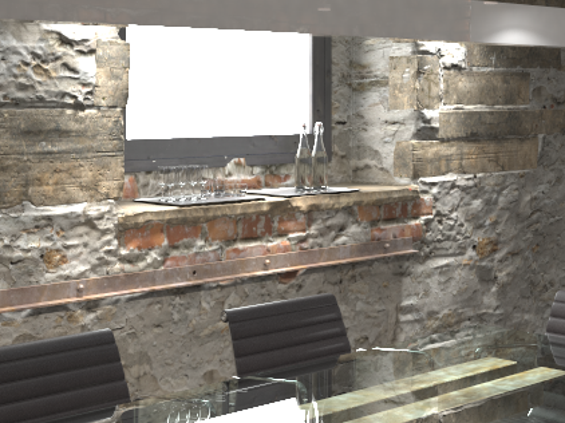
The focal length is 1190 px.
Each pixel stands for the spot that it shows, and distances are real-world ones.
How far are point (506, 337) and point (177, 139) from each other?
1710mm

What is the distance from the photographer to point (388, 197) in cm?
526

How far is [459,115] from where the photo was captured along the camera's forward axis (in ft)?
18.4

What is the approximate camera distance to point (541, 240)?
243 inches

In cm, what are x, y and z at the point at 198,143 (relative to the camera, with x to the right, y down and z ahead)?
(-35, -28, 498)

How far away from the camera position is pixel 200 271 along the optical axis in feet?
14.8

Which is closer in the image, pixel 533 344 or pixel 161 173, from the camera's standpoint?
pixel 533 344

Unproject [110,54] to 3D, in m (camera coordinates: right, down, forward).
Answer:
(-0.61, -0.56, 4.17)

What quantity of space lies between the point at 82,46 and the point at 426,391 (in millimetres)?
1764

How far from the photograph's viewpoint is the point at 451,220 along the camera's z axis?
5616 millimetres

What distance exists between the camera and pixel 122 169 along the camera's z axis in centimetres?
427

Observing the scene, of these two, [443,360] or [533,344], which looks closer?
[443,360]

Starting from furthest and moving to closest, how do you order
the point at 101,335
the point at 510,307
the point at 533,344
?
the point at 510,307
the point at 533,344
the point at 101,335

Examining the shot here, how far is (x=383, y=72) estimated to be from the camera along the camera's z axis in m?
5.52

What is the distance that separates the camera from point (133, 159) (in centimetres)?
474

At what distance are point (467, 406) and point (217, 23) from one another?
3.87 feet

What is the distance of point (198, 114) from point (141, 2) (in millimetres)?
2635

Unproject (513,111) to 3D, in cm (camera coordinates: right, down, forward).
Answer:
(115, -50, 592)

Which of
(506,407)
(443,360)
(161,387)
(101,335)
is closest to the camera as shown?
(506,407)

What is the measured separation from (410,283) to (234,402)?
2.50 m

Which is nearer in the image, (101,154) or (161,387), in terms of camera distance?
(101,154)

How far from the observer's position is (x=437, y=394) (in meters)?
3.13

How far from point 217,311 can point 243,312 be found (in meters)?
0.98
